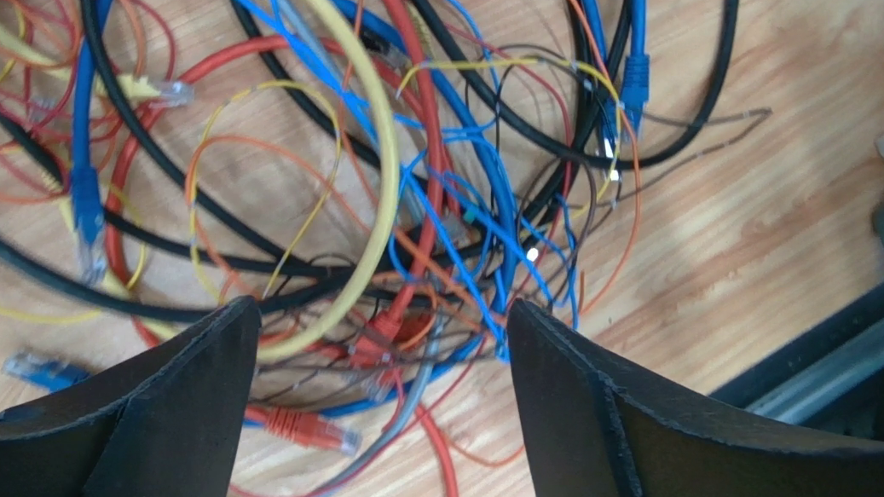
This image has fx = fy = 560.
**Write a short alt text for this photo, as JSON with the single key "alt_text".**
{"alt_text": "A tangle of colourful cables and thin wires on a wooden surface, seen between two dark gripper fingers"}

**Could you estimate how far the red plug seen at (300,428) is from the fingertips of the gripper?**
0.124 m

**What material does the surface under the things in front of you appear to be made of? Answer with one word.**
Wood

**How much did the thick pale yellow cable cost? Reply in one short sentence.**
I can't tell its price from the photo.

